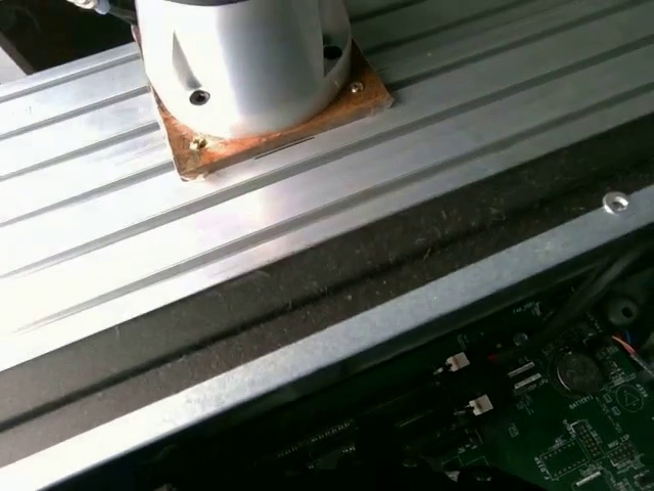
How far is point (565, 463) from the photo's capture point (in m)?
0.18

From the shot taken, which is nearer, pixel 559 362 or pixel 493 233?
pixel 493 233

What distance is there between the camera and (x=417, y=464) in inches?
3.92

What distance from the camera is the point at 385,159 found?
0.909 ft

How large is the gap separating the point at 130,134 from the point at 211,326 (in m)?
0.29

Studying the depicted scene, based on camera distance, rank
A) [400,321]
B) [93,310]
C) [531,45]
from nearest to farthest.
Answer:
[400,321] < [93,310] < [531,45]

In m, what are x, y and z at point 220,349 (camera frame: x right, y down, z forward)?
(-0.016, 0.015, 0.062)

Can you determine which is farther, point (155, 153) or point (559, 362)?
point (155, 153)

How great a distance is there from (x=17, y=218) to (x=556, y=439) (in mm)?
349

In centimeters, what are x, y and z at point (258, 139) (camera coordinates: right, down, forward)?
(-4.8, -7.6, 27.8)

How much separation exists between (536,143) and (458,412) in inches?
7.58

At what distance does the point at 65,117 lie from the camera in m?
0.31

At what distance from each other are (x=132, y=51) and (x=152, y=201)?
0.506 feet

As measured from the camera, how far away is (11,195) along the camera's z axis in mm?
281

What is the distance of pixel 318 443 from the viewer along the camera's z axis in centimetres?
19.0

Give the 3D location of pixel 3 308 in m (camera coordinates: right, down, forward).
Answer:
(-0.201, 0.036, 0.248)

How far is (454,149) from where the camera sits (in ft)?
0.91

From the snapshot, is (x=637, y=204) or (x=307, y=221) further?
(x=307, y=221)

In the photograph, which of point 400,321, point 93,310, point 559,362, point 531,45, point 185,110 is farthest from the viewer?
point 531,45

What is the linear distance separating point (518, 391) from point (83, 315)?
0.25 metres

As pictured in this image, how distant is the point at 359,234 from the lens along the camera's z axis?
0.218 feet

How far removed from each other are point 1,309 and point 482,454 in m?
0.29

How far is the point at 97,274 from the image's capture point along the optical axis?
253 millimetres
